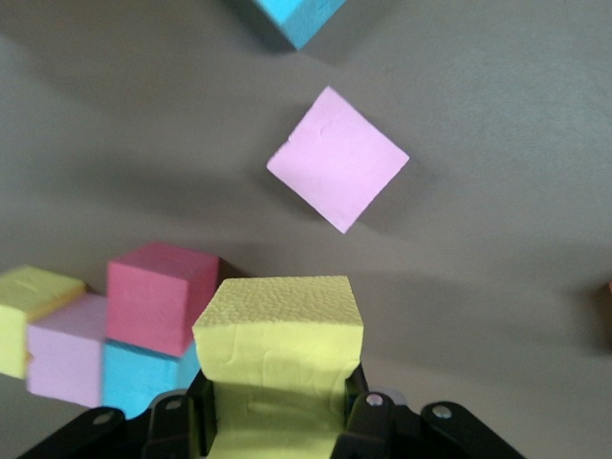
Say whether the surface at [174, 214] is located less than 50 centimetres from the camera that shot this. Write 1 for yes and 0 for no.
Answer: 1
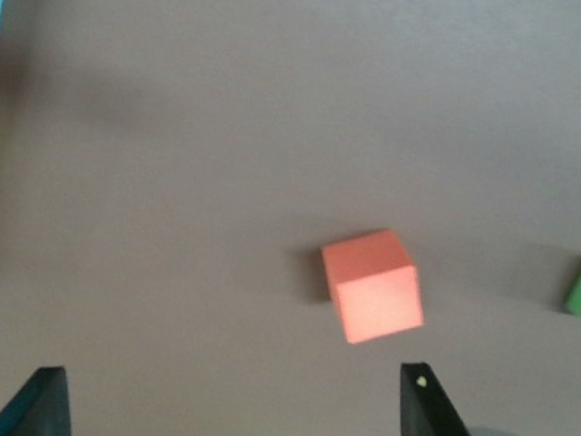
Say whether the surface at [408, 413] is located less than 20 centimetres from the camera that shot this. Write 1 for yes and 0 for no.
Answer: 1
